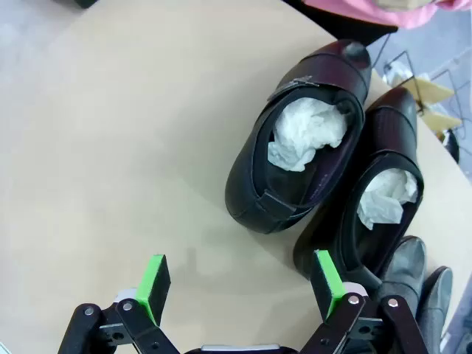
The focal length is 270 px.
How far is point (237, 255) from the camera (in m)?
0.258
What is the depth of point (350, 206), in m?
0.196
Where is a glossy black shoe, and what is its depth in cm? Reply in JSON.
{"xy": [268, 198], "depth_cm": 18.4}
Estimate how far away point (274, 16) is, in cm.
31.1
